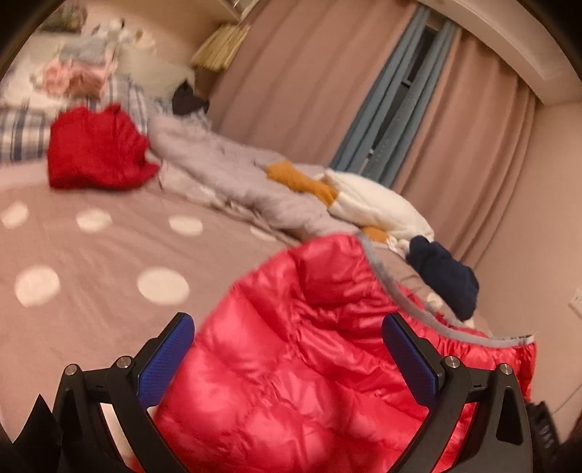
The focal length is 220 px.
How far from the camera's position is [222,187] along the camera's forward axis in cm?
60.2

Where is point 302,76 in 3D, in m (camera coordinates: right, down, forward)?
(0.077, -1.095, 1.112)

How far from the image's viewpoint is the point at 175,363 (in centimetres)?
7.9

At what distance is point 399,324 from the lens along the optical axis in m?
0.09

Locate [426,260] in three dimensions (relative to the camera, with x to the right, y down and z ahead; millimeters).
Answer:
(403, 33, 579)

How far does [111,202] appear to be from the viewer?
1.079ft

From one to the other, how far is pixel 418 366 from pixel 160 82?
1.36m

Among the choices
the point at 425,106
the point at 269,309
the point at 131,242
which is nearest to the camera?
the point at 269,309

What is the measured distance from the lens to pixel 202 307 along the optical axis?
255 mm

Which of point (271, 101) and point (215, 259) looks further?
point (271, 101)

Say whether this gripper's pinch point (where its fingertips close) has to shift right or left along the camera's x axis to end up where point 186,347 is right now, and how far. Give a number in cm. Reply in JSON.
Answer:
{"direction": "left", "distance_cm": 5.0}

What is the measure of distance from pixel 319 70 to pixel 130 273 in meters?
1.48

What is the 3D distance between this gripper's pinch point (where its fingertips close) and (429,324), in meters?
0.10

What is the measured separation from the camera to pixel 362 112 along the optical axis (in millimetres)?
1100

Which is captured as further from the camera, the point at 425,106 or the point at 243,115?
the point at 243,115

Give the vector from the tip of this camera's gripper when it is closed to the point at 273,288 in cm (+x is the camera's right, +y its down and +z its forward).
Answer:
(-1.0, -1.1, 0.6)

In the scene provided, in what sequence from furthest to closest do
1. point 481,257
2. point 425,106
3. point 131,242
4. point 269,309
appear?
point 481,257
point 425,106
point 131,242
point 269,309

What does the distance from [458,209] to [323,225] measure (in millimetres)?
1163

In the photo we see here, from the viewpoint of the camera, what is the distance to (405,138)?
3.523 ft

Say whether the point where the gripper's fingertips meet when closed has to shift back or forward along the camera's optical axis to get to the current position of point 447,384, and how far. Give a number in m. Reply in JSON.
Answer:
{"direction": "back", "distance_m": 0.078}

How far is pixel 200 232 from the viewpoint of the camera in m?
0.40

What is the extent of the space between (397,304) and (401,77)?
148.1 centimetres

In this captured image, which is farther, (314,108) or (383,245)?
(314,108)

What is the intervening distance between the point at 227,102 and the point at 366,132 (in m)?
0.93

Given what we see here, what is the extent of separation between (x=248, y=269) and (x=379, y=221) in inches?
19.83

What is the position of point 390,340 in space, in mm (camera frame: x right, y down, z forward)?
(47, 43, 93)

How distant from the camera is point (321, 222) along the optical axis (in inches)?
21.90
